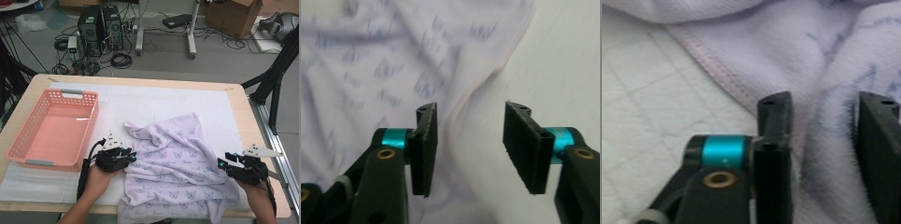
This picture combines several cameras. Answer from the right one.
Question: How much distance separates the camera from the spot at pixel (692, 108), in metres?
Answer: 0.134 metres

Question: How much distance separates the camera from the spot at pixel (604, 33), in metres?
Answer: 0.150 metres

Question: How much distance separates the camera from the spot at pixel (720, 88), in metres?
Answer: 0.137 metres

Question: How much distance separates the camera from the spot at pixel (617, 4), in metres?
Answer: 0.146 metres

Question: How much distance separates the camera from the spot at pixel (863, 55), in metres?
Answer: 0.114 metres

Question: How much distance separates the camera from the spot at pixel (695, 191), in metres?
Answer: 0.067 metres

